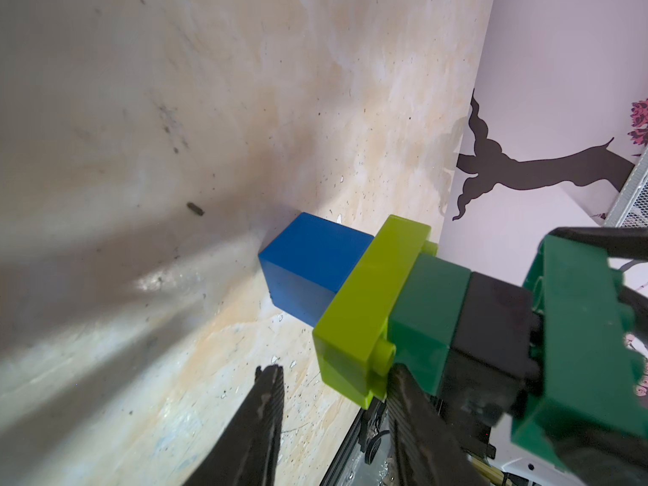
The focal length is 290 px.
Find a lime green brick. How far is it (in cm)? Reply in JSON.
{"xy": [355, 350], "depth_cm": 8.4}
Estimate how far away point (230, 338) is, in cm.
11.4
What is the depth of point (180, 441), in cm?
10.6
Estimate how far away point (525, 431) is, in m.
0.08
